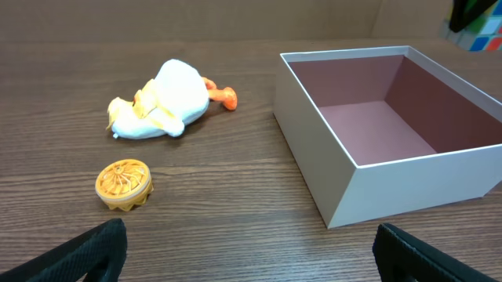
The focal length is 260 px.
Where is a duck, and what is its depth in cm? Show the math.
Location: (168, 105)
Edge pixels: (155, 78), (182, 133)
Span in pixels = √((182 − 155)² + (133 − 78)²) = 61 px
Real span ≈ 7.6 cm
Depth = focal length × real span / span in pixels = 260 × 7.6 / 61 = 32.4 cm
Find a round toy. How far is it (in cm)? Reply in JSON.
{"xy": [124, 187], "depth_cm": 24.4}
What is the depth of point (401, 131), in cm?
35.6
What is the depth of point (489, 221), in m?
0.259
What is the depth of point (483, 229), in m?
0.252
